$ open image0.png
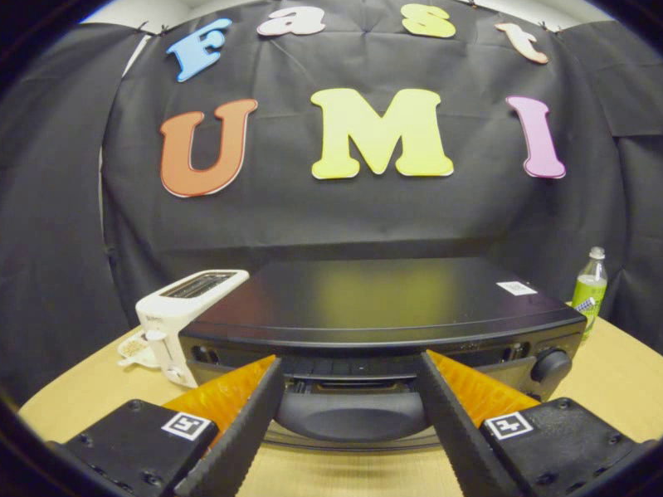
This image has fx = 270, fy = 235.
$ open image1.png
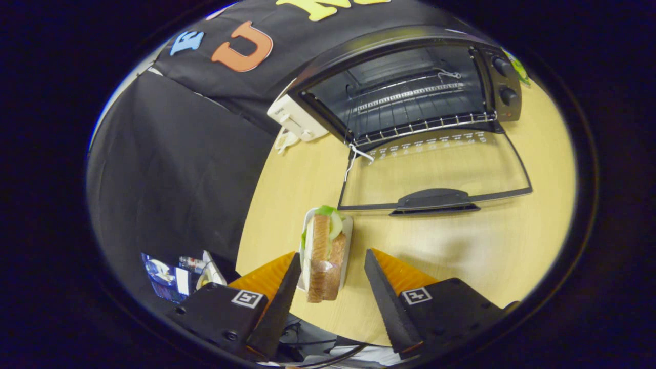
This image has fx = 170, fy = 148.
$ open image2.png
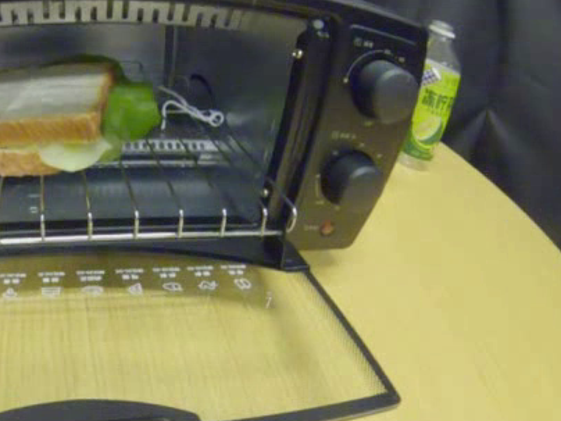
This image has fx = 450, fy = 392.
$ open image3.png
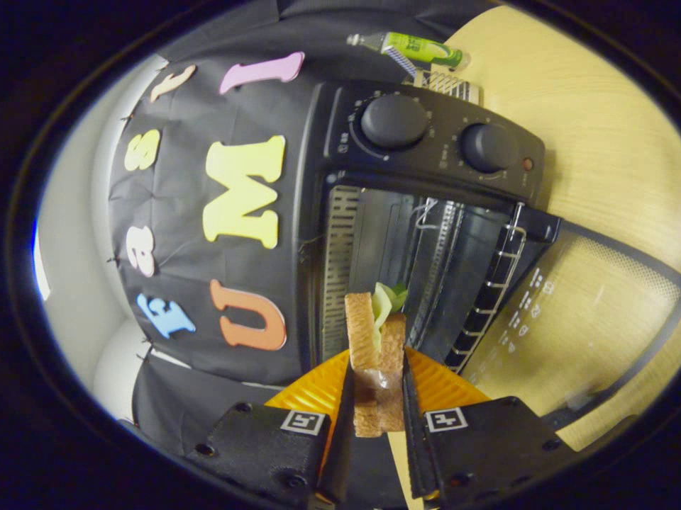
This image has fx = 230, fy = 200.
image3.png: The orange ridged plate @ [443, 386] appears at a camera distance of 3.1 in.
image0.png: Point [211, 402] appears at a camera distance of 3.4 in.
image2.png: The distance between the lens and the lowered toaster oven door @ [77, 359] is 6.8 in.
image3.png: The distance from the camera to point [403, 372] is 3.9 in.
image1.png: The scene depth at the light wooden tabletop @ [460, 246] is 5.1 in.
